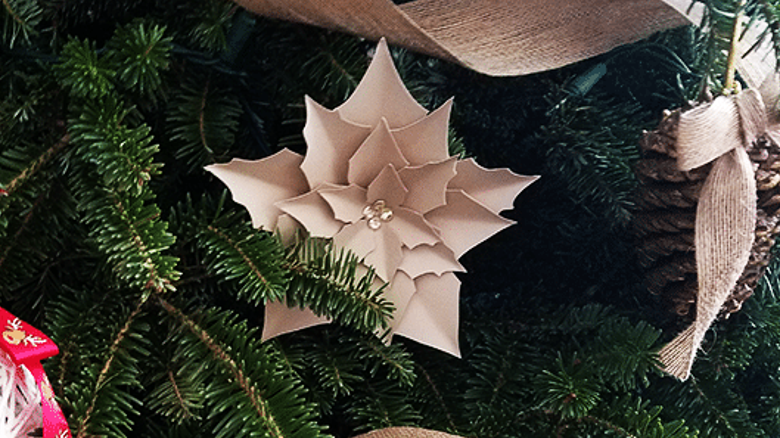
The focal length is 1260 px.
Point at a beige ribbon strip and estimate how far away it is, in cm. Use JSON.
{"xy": [718, 208], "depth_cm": 53.1}
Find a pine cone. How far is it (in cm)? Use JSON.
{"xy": [680, 217], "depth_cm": 55.3}
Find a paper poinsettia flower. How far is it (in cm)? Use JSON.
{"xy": [379, 199], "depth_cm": 53.8}
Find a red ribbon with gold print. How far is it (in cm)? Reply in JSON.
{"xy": [16, 351], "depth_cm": 47.2}
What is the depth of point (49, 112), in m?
0.524
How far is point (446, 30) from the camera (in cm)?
52.6
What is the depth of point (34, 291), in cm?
55.0
